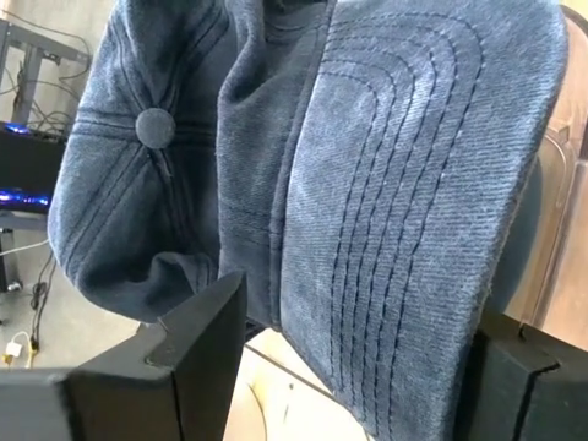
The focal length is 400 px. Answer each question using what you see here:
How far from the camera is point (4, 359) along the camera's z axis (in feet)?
9.618

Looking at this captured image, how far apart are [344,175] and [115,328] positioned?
2.294 m

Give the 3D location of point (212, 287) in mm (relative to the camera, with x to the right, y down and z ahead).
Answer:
(-19, 16, 92)

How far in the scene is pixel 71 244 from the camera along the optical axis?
0.592ft

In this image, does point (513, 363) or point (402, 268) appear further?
point (402, 268)

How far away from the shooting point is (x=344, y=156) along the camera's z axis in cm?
10.5

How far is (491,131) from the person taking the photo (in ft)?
0.247

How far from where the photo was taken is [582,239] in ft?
0.657

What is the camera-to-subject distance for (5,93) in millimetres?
2515

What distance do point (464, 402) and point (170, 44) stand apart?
17.6 cm

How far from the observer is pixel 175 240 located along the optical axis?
0.664ft

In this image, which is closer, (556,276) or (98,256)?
(98,256)

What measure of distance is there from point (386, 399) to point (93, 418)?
69 millimetres

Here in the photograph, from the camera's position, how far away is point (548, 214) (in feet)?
0.690

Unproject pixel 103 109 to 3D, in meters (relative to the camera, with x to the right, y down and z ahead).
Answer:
(-0.087, -0.051, 0.181)

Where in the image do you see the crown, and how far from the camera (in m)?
[147,135], 0.180 m

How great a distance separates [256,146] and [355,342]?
0.076 meters

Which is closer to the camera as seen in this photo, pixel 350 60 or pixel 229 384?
pixel 229 384
